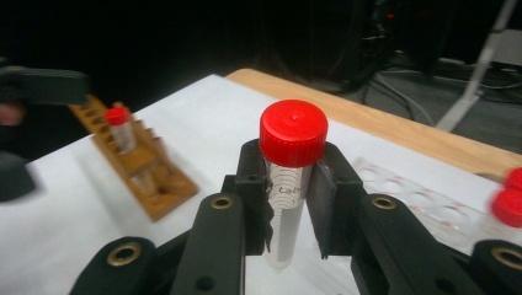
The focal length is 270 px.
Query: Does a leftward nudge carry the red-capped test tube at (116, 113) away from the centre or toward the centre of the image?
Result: Away from the centre.
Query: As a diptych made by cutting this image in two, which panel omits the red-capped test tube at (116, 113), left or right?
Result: Right.
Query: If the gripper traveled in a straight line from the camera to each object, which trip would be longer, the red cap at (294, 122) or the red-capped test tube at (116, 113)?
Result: The red-capped test tube.
